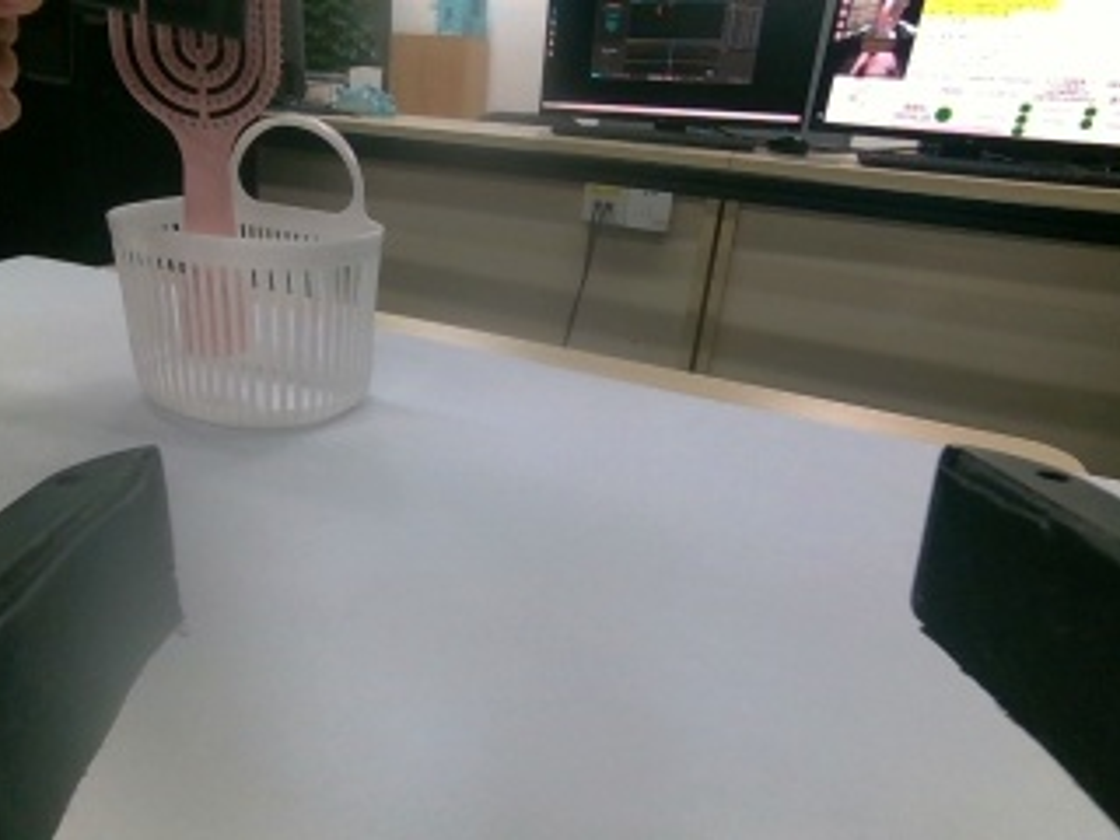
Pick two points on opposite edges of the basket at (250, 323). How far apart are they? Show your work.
Real size ≈ 12.5 cm
Edges: (125, 296), (381, 256)
Size in pixels = √((381 - 125)² + (296 - 256)²) = 259 px
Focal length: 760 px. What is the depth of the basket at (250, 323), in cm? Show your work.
Distance from the camera = focal length × real size / size in pixels = 760 × 12.5 / 259 = 36.7 cm
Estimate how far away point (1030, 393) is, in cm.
135.3
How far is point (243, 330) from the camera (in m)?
0.345
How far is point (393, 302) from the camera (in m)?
1.788
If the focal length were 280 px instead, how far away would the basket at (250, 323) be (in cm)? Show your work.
Distance from the camera = focal length × real size / size in pixels = 280 × 12.5 / 259 = 13.5 cm
